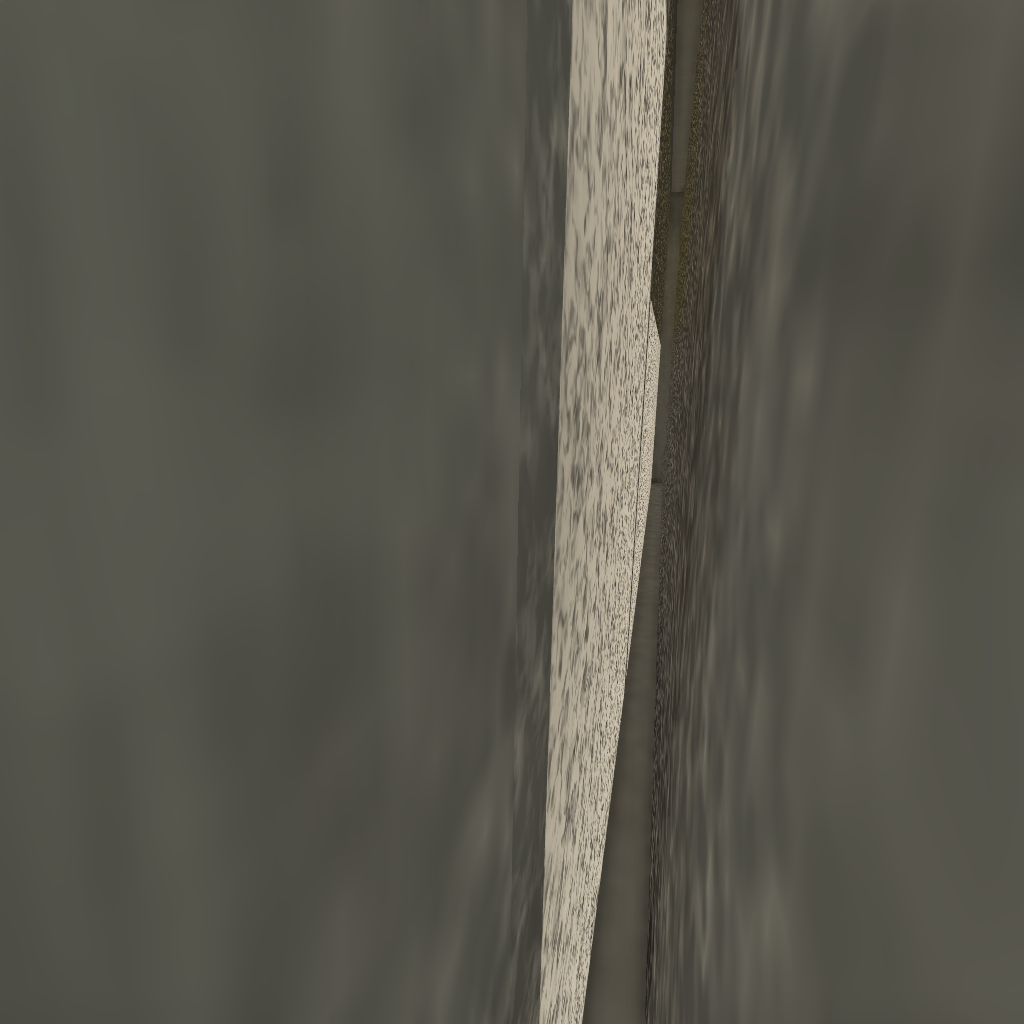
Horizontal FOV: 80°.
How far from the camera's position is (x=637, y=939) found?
137.0 cm

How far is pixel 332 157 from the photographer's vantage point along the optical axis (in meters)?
0.12

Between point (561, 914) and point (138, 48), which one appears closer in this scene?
point (138, 48)

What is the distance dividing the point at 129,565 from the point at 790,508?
8.62 inches

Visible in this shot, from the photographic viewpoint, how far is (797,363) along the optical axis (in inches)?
9.41

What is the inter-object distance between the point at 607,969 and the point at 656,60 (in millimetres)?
2017

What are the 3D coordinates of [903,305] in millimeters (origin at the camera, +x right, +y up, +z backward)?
(87, 46, -135)

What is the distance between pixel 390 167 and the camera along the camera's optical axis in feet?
0.49

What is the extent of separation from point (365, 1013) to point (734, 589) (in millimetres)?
283

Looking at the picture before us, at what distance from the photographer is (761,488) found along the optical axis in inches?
11.84

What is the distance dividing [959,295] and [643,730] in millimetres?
2245

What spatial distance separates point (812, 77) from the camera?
0.820 feet

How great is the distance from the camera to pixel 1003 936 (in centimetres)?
8.3

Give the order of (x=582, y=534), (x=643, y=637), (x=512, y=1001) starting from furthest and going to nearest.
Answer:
(x=643, y=637), (x=582, y=534), (x=512, y=1001)

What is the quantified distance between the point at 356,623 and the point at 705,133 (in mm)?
1592

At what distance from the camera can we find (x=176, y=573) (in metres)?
0.09

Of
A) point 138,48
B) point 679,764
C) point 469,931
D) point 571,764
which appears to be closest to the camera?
point 138,48

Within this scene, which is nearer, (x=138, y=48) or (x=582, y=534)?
(x=138, y=48)

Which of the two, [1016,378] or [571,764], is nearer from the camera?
[1016,378]

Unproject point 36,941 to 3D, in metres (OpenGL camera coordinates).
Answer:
(-0.058, -0.052, -0.074)

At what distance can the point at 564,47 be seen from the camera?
0.35 metres

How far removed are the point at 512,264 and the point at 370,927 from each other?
9.90 inches

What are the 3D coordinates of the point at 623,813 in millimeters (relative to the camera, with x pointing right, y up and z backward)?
(324, -875, -1758)
